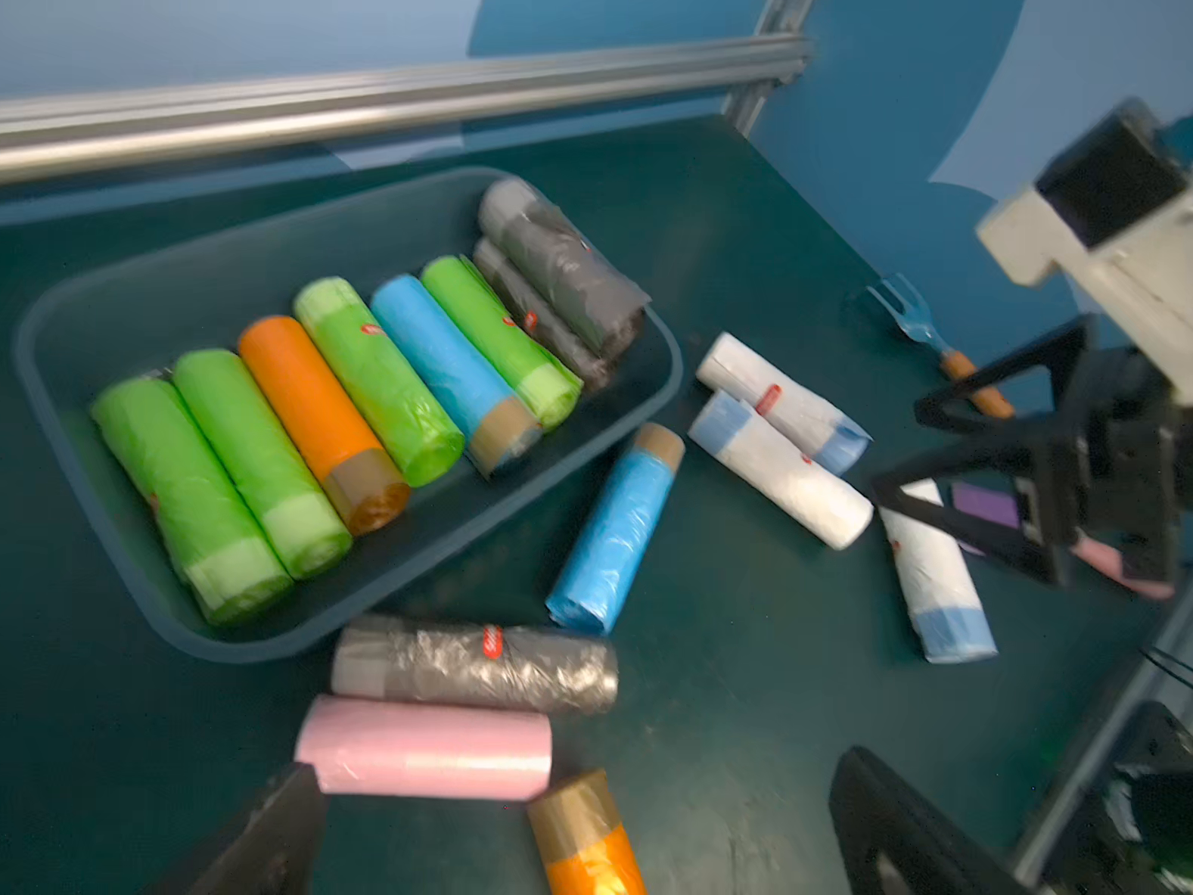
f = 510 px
If you cut out the blue roll located at column 588, row 600 and the green roll located at column 310, row 537 and pasted them in a row keeping their left-to-right order, which would be leftmost, the blue roll located at column 588, row 600 or the green roll located at column 310, row 537? -> The green roll
Would the NumPy slice img[:, img.shape[1] // 2:] include the green roll located at column 310, row 537? -> No
